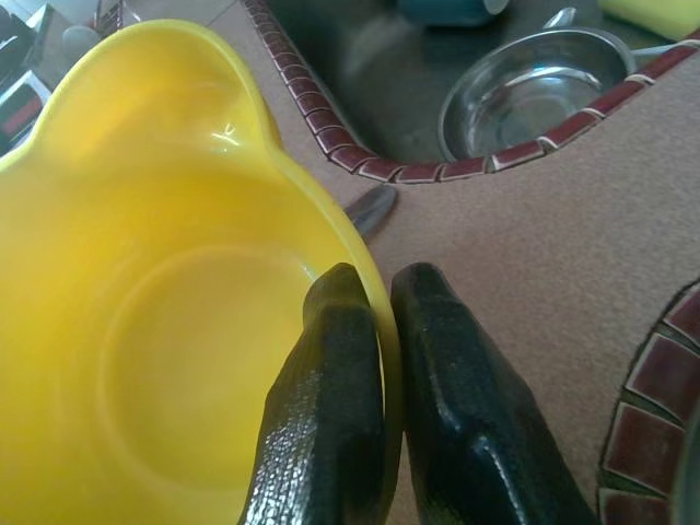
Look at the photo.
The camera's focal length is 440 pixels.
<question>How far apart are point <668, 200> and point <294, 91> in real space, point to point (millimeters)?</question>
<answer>Close to 205mm.</answer>
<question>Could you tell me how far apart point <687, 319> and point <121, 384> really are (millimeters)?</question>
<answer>About 171mm, straight-line.</answer>
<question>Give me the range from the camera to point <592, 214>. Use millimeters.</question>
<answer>Looks like 147mm.</answer>
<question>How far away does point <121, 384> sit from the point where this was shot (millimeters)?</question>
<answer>It's about 143mm away.</answer>
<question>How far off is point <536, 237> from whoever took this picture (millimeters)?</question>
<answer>It's 152mm away.</answer>
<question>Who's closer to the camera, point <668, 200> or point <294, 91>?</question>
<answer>Pretty sure it's point <668, 200>.</answer>
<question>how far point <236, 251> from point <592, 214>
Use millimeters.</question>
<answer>~118mm</answer>
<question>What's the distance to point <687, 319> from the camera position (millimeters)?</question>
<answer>Depth: 122mm.</answer>
